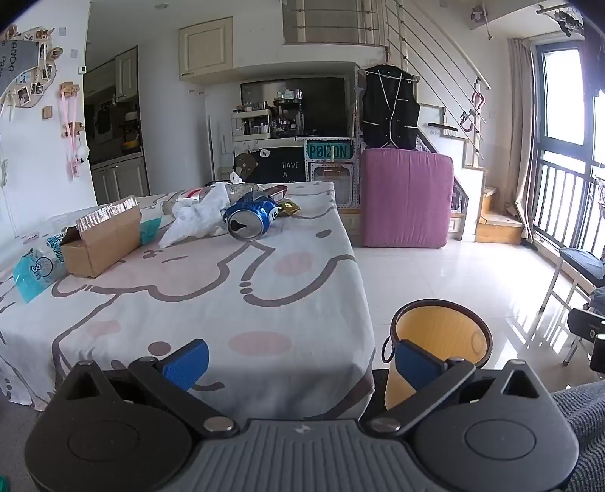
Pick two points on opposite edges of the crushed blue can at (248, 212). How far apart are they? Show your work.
True span ≈ 6.0 cm
Edges: (239, 200), (264, 233)
Apparent span = √((264 − 239)² + (233 − 200)²) = 41 px
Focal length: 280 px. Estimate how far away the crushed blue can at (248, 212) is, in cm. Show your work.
Depth = focal length × true span ÷ apparent span = 280 × 6.0 ÷ 41 = 41.0 cm
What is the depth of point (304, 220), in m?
0.470
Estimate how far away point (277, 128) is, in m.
2.107
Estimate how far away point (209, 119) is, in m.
2.330
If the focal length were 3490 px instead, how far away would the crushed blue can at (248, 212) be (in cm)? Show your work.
Depth = focal length × true span ÷ apparent span = 3490 × 6.0 ÷ 41 = 510.7 cm
